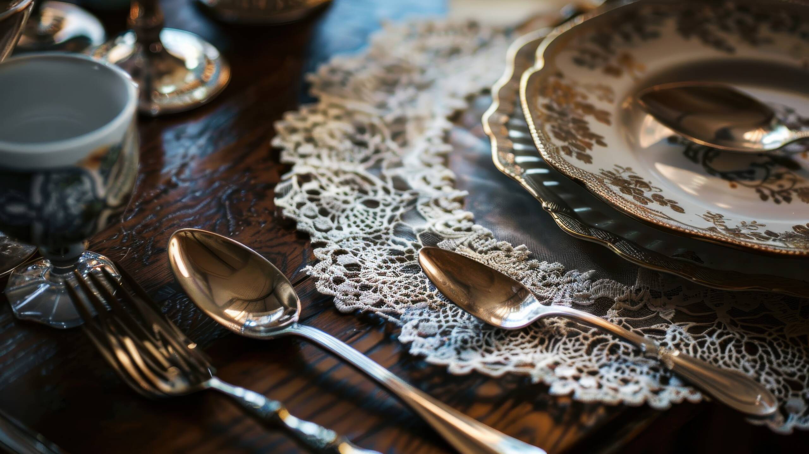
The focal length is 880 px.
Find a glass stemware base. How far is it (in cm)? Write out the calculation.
Position in the image: (169, 69)
Opposite edges: (93, 51), (227, 82)
Span in pixels = sqrt((227 - 93)**2 + (82 - 51)**2) = 138 px
Real span ~ 6.8 cm
Depth = focal length * real span / span in pixels = 880 * 6.8 / 138 = 43.4 cm
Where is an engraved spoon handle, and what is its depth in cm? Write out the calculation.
Position in the image: (691, 369)
Opposite edges: (553, 306), (775, 409)
Span in pixels = sqrt((775 - 553)**2 + (409 - 306)**2) = 245 px
Real span ~ 8.2 cm
Depth = focal length * real span / span in pixels = 880 * 8.2 / 245 = 29.5 cm
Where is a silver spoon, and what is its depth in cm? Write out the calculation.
Position in the image: (527, 310)
Opposite edges: (418, 261), (777, 407)
Span in pixels = sqrt((777 - 418)**2 + (407 - 261)**2) = 388 px
Real span ~ 14.0 cm
Depth = focal length * real span / span in pixels = 880 * 14.0 / 388 = 31.8 cm
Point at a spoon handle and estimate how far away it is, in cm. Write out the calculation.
Position in the image: (423, 404)
Opposite edges: (292, 326), (544, 452)
Span in pixels = sqrt((544 - 292)**2 + (452 - 326)**2) = 282 px
Real span ~ 9.1 cm
Depth = focal length * real span / span in pixels = 880 * 9.1 / 282 = 28.4 cm
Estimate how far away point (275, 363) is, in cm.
30.5
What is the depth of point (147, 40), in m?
0.434
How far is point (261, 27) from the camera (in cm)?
48.5
